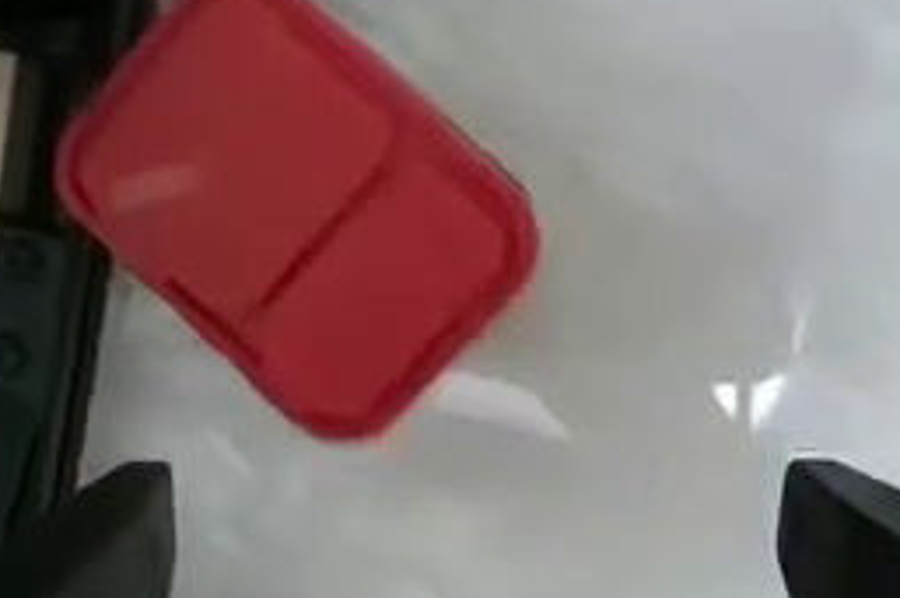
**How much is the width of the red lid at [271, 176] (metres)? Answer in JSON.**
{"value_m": 0.065}

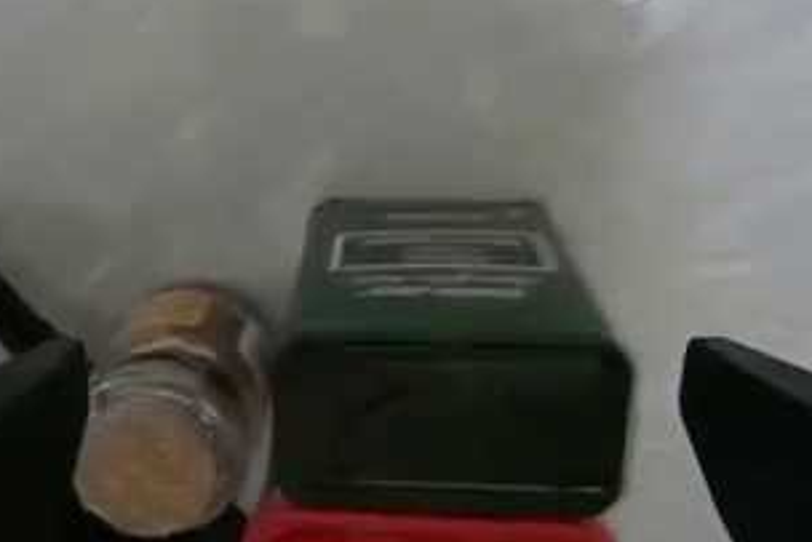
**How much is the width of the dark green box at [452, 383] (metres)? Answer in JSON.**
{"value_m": 0.056}

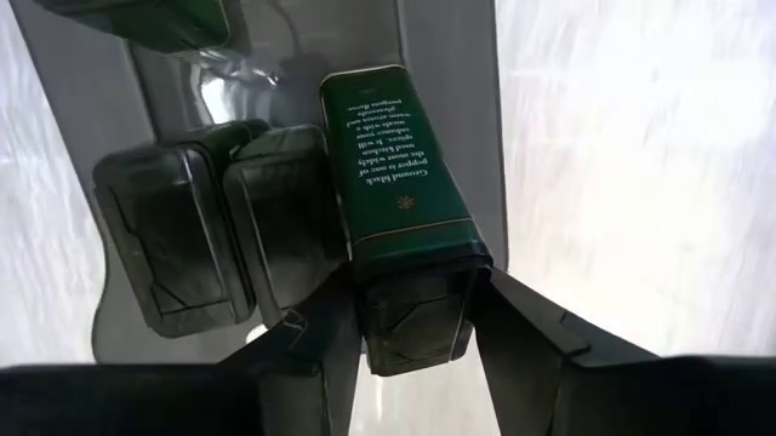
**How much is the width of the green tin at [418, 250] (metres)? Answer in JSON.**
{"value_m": 0.029}

